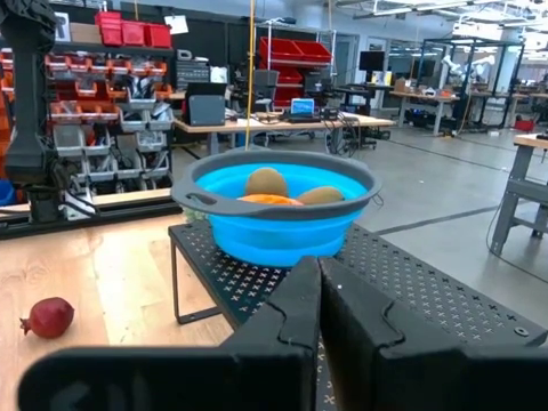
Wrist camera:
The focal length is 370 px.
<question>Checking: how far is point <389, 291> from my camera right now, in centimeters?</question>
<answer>33.7 cm.</answer>
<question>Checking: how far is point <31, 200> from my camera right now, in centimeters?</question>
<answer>69.8 cm.</answer>
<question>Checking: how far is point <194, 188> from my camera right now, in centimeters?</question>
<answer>32.5 cm.</answer>
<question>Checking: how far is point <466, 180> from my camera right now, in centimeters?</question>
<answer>430.3 cm.</answer>
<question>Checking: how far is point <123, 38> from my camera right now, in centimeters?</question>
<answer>209.1 cm.</answer>
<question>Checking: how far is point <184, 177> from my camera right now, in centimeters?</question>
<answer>35.8 cm.</answer>
